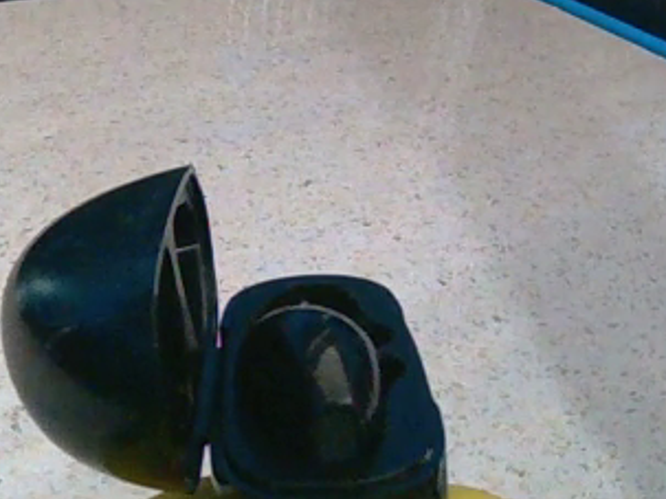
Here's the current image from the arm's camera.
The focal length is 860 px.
In the depth comparison of the black charging case at [322, 436] and the point at [394, 260], the closer one is the black charging case at [322, 436].
Comparing the point at [75, 350] with the point at [574, 324], the object at greater depth is the point at [574, 324].
A straight line from the black charging case at [322, 436] to the point at [242, 374] would be 1.0 cm long.
The distance of the point at [394, 260] from the point at [297, 12] is about 31.1 cm.
